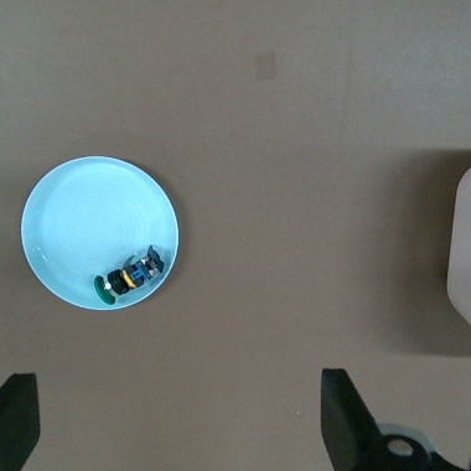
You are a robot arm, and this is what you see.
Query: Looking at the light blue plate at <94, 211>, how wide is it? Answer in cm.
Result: 18.4 centimeters
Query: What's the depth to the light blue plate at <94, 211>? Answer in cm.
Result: 57.2 centimeters
